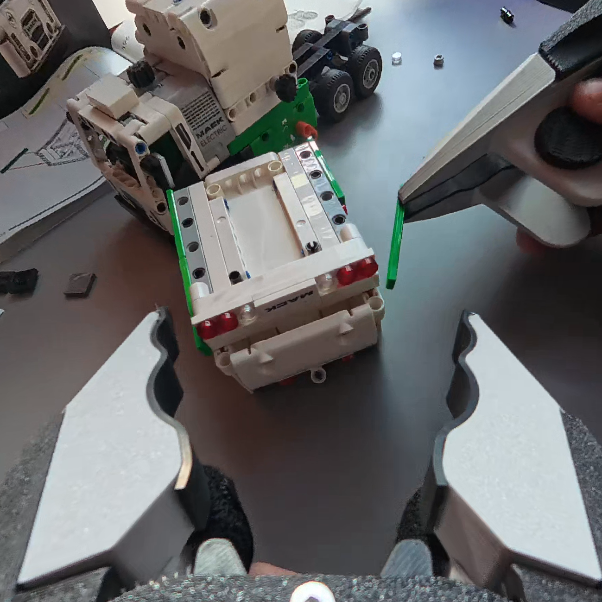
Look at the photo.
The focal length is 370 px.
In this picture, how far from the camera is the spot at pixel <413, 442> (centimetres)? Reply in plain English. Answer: Maybe 15.9 cm.
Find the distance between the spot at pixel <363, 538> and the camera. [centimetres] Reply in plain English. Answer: Approximately 14.2 cm.
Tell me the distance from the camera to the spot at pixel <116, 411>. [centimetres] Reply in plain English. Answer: Somewhere near 8.6 cm.
